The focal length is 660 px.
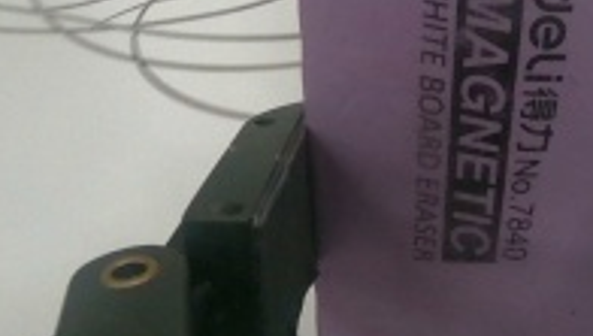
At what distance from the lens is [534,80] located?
0.265 feet

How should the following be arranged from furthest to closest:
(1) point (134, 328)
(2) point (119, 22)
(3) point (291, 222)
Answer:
(2) point (119, 22) → (3) point (291, 222) → (1) point (134, 328)

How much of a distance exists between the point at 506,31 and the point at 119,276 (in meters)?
0.052

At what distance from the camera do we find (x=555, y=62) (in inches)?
3.12

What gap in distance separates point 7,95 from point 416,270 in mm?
163

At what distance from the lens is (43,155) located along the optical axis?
0.685ft

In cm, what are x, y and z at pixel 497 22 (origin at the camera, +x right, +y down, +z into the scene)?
(2.5, -1.8, 7.8)

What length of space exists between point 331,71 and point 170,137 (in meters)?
0.105

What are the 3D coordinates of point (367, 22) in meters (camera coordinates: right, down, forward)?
(0.009, -0.018, 0.083)

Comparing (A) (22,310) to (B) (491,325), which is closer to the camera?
(B) (491,325)

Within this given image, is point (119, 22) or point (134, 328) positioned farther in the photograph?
point (119, 22)

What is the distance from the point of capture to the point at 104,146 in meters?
0.197

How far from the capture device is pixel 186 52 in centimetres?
18.5

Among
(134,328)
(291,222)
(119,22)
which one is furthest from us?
(119,22)

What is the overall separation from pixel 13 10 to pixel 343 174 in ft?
0.534

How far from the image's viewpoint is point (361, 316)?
103 mm

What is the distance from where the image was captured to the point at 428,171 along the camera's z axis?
0.090 metres

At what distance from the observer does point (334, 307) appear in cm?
10.4

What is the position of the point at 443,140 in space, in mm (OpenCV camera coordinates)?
(20, -4, 87)

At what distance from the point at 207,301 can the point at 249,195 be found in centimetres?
1.2

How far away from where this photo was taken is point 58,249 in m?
0.204

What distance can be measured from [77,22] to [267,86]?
2.74 inches
